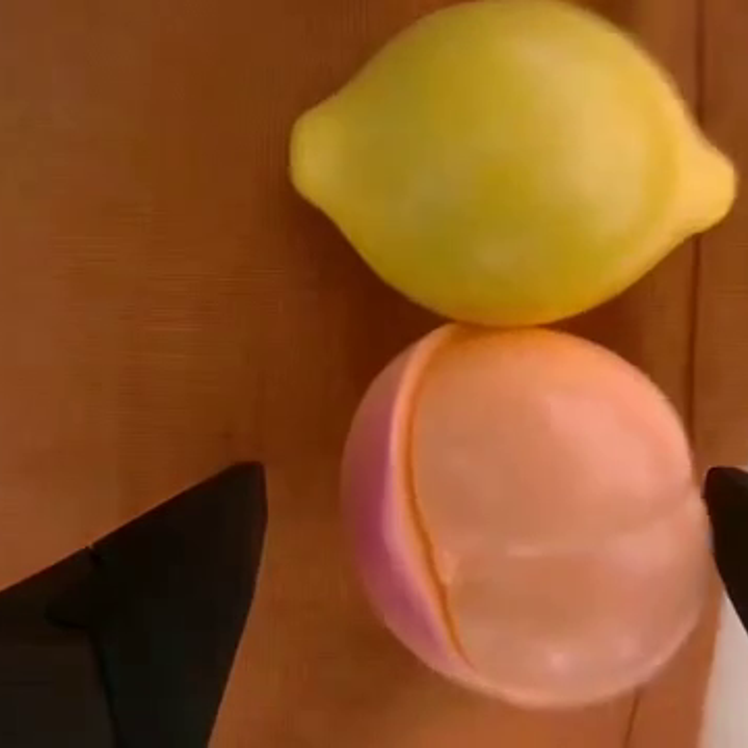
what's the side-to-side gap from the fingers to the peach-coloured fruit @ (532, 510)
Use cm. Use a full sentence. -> Centering the tool tip on the peach-coloured fruit @ (532, 510) calls for a sideways translation of 0.6 centimeters right.
